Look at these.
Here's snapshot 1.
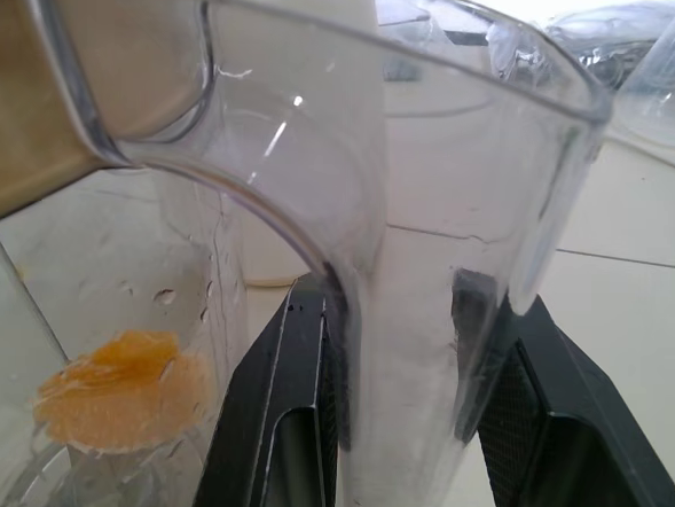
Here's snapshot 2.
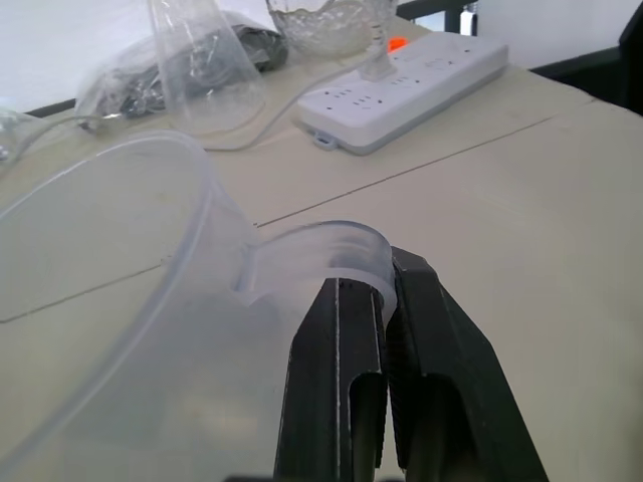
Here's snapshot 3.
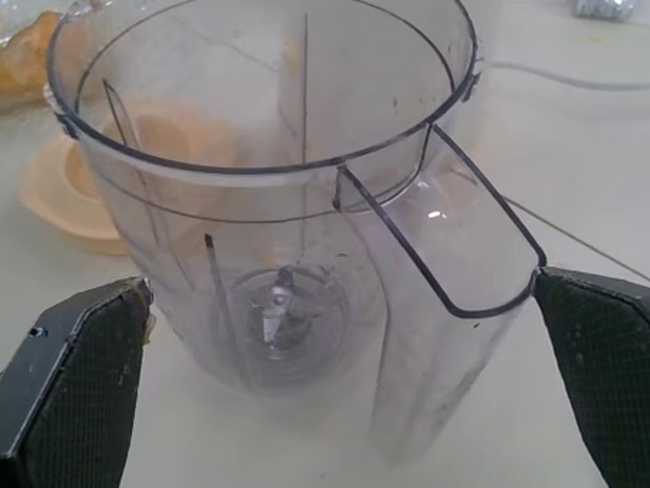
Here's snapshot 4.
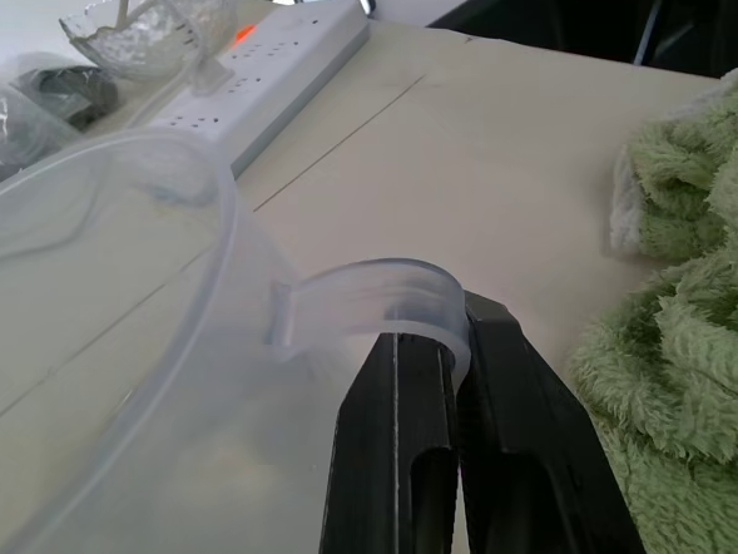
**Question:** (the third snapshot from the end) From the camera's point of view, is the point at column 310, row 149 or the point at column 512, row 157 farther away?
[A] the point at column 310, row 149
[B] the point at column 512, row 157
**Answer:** A

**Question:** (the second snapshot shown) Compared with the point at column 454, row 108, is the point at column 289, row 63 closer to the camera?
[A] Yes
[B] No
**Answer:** B

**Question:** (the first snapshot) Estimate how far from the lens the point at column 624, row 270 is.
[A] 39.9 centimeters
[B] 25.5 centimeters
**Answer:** B

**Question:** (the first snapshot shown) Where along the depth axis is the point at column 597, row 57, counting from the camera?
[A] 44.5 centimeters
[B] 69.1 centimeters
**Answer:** A

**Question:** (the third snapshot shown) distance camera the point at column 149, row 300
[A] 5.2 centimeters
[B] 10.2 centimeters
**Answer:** B

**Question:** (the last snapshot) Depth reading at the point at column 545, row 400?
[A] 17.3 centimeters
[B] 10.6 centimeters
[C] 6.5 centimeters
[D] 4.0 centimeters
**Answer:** C

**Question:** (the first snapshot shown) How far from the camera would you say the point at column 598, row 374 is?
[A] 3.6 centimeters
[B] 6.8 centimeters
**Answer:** B

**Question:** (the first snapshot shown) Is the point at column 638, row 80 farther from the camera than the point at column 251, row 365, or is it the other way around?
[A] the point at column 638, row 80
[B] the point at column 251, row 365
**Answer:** A

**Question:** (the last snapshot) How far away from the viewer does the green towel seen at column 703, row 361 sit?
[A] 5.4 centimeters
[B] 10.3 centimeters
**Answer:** B

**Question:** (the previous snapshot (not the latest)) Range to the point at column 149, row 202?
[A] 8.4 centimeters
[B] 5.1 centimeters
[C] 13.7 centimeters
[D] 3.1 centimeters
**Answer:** C

